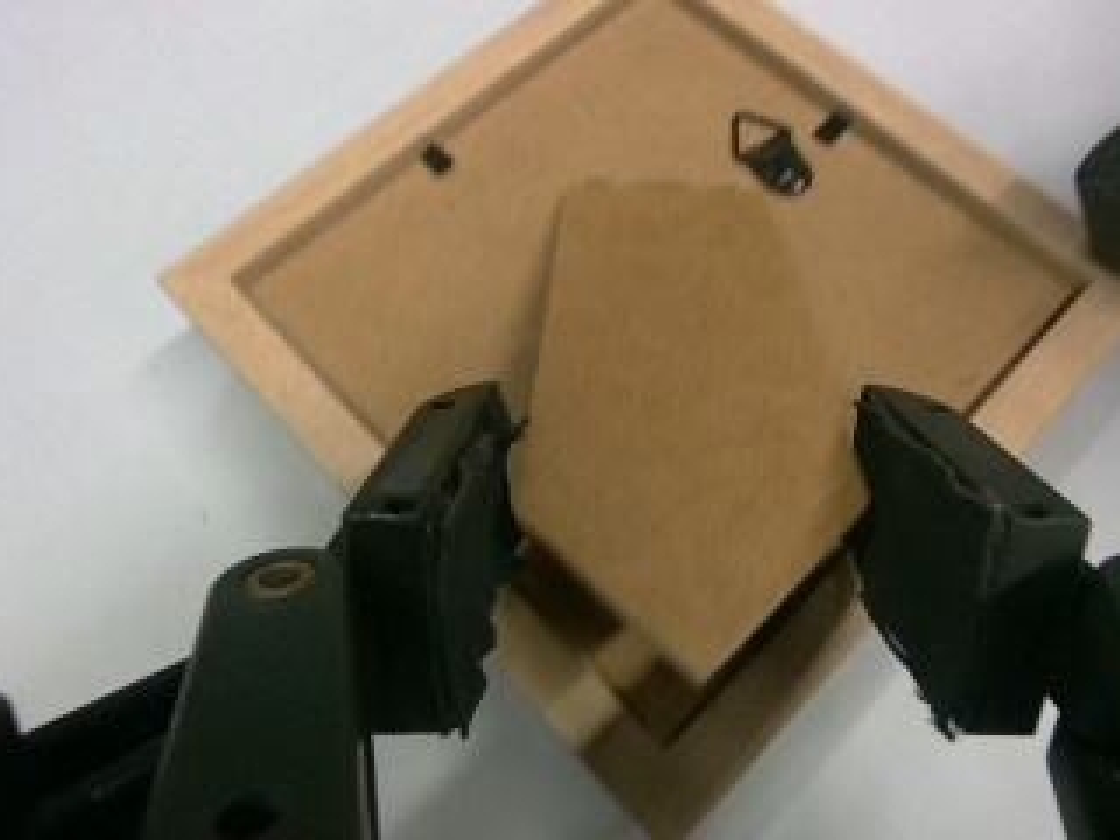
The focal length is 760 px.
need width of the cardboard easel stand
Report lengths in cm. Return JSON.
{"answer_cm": 4.0}
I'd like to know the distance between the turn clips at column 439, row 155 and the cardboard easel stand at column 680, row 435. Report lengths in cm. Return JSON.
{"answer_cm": 7.9}
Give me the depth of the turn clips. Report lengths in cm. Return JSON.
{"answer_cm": 13.9}
